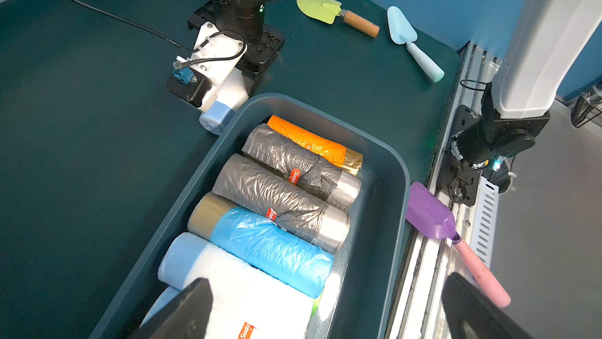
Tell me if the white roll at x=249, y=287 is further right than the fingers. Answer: no
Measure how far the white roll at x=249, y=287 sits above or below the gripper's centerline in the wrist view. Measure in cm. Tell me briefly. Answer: The white roll at x=249, y=287 is 12.1 cm down.
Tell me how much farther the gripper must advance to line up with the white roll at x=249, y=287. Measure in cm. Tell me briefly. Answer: 7.8 cm.
